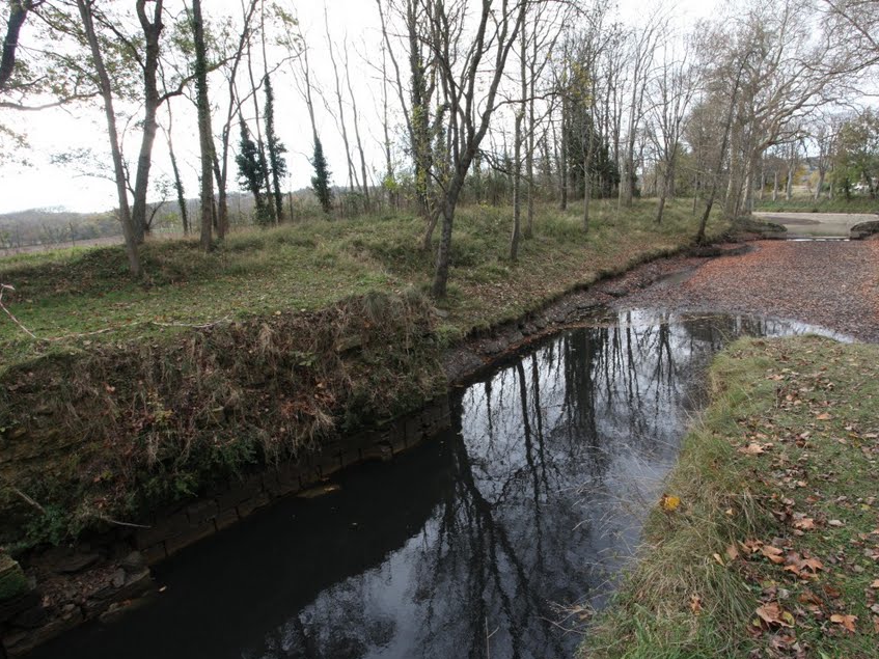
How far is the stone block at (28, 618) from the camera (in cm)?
452.0
